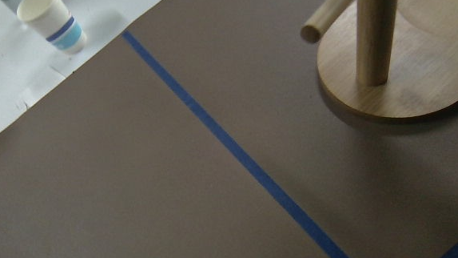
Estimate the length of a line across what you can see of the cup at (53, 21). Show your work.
Physical size ≈ 5.7 cm
Edge pixels: (42, 36), (65, 6)
Size in pixels = √((65 − 42)² + (36 − 6)²) = 38 px
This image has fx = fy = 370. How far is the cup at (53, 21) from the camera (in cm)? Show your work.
Depth = focal length × physical size ÷ size in pixels = 370 × 5.7 ÷ 38 = 55.5 cm
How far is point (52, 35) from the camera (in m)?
0.569
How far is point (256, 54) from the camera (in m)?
0.363
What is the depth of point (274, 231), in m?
0.289
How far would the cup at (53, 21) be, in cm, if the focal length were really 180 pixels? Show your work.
Depth = focal length × physical size ÷ size in pixels = 180 × 5.7 ÷ 38 = 27.0 cm
